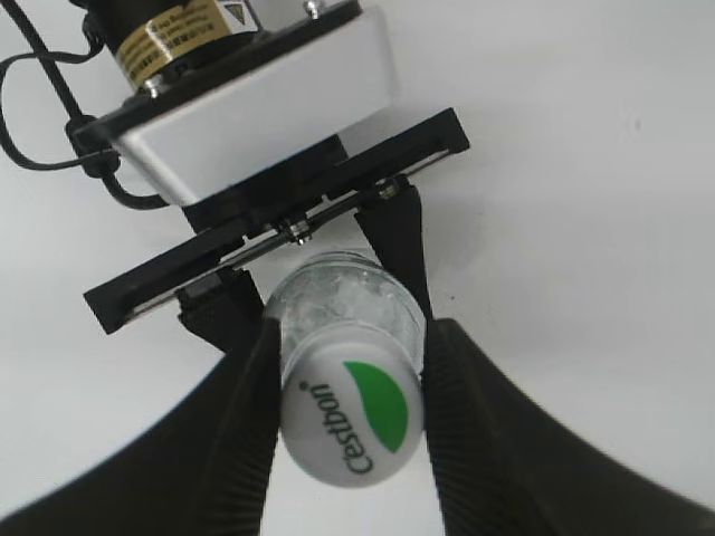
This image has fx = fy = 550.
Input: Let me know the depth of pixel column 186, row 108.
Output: 5.0 in
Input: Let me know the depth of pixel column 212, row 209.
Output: 7.4 in
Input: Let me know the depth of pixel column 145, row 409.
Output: 11.2 in
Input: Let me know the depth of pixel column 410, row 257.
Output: 8.2 in
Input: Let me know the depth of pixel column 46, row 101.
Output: 11.1 in
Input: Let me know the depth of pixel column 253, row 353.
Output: 4.0 in
